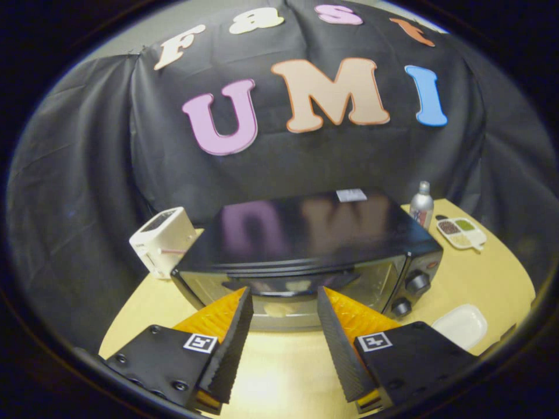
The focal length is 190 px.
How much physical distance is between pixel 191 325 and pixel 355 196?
0.309m

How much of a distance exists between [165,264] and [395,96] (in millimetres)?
921

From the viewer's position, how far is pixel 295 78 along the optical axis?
0.477 m

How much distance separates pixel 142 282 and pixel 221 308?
0.536m

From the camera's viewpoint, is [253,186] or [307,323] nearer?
[307,323]

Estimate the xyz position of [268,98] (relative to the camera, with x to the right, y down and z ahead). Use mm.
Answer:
(-41, -426, 537)

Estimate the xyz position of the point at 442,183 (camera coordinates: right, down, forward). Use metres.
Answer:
(0.680, -0.137, 0.579)

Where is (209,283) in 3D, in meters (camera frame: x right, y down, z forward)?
(-0.082, 0.097, 0.196)

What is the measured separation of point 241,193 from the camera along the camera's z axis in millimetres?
730

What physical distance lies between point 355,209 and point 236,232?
6.93 inches

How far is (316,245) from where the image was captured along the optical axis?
0.670 ft

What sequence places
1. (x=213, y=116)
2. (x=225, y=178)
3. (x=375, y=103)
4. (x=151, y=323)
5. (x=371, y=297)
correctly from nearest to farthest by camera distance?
(x=371, y=297), (x=151, y=323), (x=375, y=103), (x=213, y=116), (x=225, y=178)

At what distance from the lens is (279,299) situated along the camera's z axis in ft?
0.535

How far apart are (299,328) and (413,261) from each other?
0.697 ft

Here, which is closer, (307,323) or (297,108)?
(307,323)

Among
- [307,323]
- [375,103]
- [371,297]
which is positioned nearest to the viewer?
[371,297]

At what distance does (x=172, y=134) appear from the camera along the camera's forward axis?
2.086ft

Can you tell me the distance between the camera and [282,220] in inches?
10.80

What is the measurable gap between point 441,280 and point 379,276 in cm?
28.4

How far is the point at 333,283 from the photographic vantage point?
0.161 metres

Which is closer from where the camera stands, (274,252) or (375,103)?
(274,252)

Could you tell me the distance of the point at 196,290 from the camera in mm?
204

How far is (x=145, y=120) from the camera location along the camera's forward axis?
61.2cm
